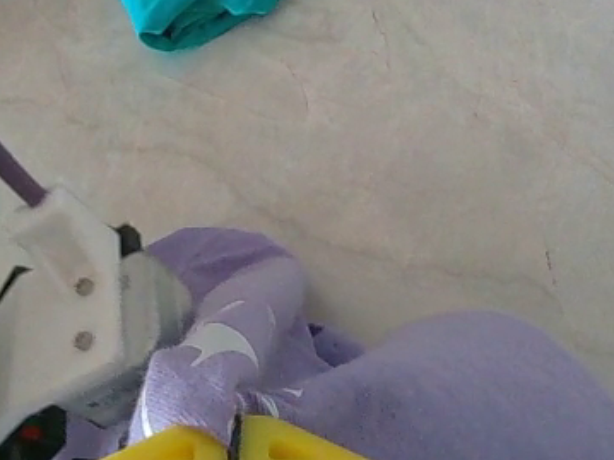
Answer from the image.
Q1. Of the point at x=585, y=336 and the point at x=407, y=151, which sits deeper in the scene?
A1. point at x=407, y=151

Q2. does the point at x=609, y=62 sit closer to the lens than the point at x=272, y=60 does
(yes/no)
A2. Yes

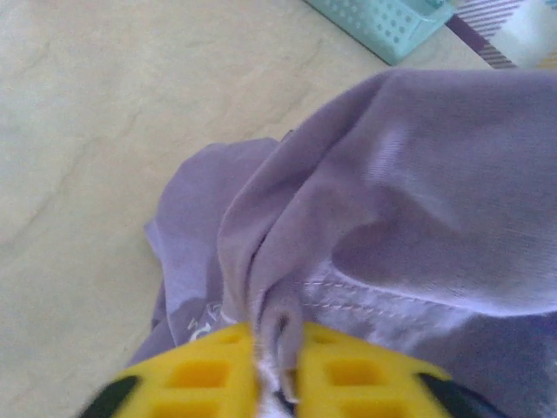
Q3. Of the point at x=286, y=356 and the point at x=50, y=320, which sits deeper in the scene?
A3. point at x=50, y=320

Q4. does the point at x=15, y=355 sit closer to the lens than the point at x=371, y=285 does
(yes/no)
A4. No

